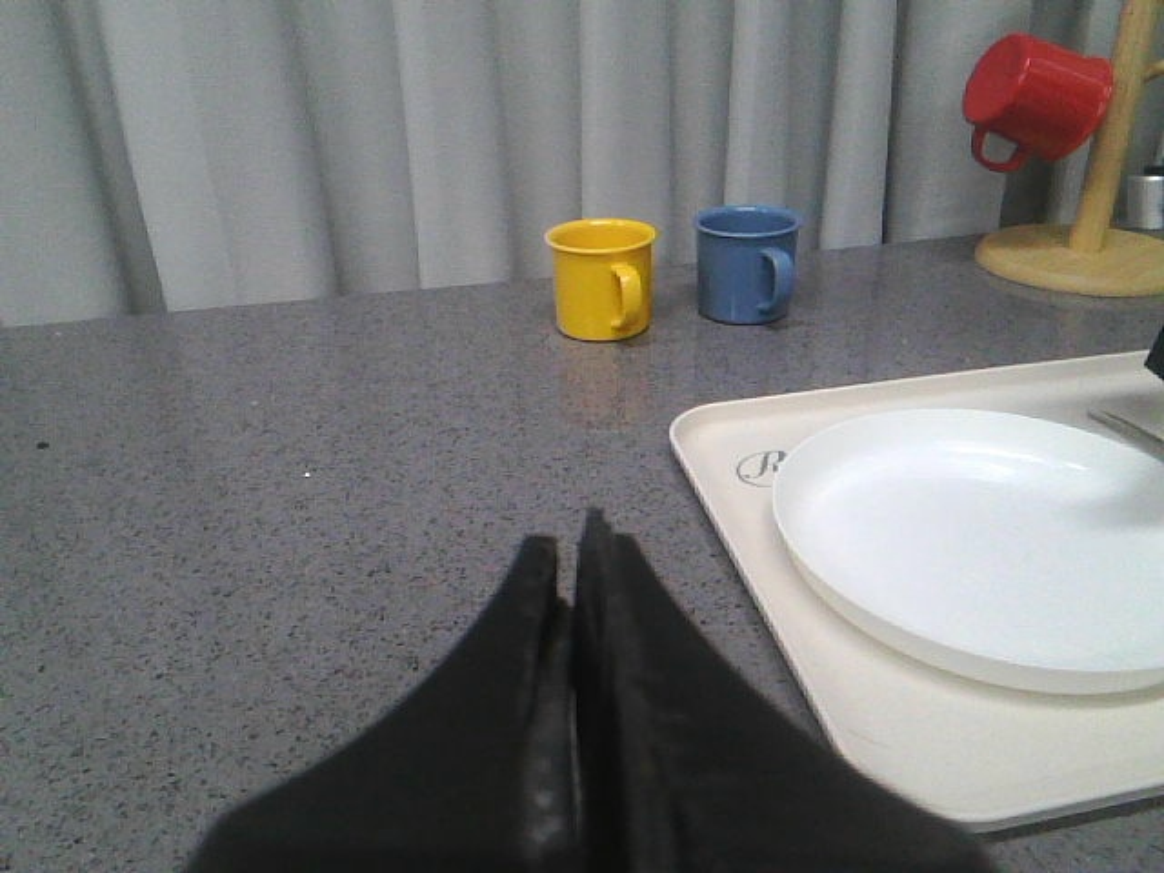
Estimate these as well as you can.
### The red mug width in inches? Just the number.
4

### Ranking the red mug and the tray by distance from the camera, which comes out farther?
red mug

